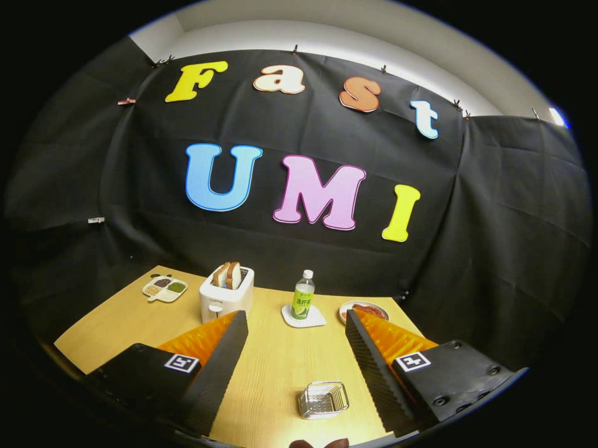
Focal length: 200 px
Operator: distance from camera to the divided snack tray?
Robot: approx. 629 mm
Operator: So how far away from us is the green bottle in this picture?
Robot: approx. 610 mm
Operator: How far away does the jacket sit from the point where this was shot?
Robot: no jacket visible
Operator: Which of these two is further from the camera: pixel (441, 325), the wooden table located at (270, 367)?
Robot: pixel (441, 325)
Operator: At which pixel can you see the white toaster, and how far away, in millimeters?
Robot: (227, 291), 500 mm
